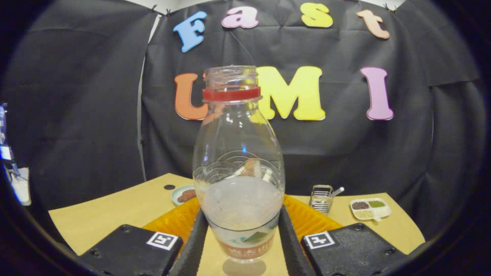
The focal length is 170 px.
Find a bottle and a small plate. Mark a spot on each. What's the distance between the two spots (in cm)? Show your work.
Bottle: pixel (238, 166), depth ~ 8.9 cm
Small plate: pixel (186, 187), depth ~ 67.0 cm
Gap across the image ~ 35.8 cm
Depth gap = 67.0 - 8.9 = 58.1 cm
Total distance = sqrt(gap across the image**2 + depth gap**2) = sqrt(35.8**2 + 58.1**2) = 68.2 cm
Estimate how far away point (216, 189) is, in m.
0.091
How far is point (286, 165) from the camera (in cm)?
72.1
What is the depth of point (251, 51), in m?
0.813
